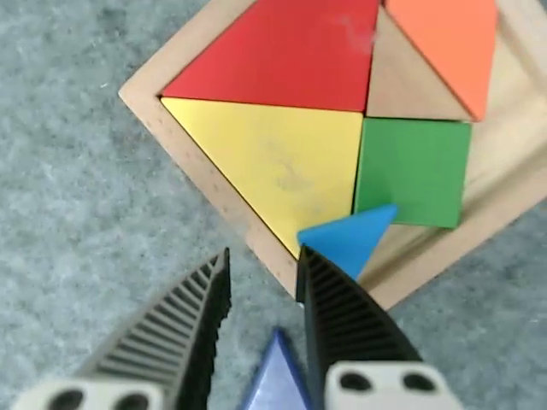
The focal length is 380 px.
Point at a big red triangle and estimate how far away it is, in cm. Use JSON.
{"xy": [282, 51], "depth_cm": 12.6}
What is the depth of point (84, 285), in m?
0.157
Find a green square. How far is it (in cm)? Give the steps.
Position in the image: (413, 171)
Endpoints: (359, 164), (465, 177)
Size in pixels = √((465 − 359)² + (177 − 164)²) = 107 px
Real size ≈ 3.6 cm
Distance from the camera = focal length × real size / size in pixels = 380 × 3.6 / 107 = 12.8 cm
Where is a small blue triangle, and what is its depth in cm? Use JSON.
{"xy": [350, 239], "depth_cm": 13.2}
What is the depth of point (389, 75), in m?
0.126
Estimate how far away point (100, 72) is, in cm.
14.0
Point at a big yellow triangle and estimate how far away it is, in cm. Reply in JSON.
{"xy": [273, 158], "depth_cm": 13.3}
